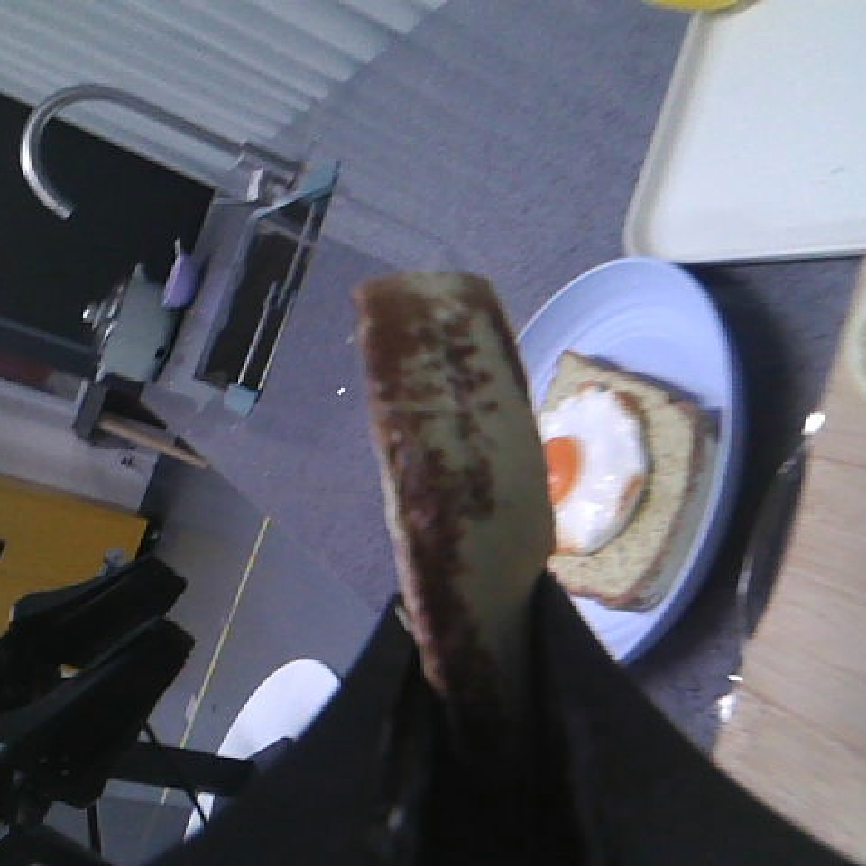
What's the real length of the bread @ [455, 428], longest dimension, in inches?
2.0in.
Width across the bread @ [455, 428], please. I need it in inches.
0.7in.
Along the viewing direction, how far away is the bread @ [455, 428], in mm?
94mm.
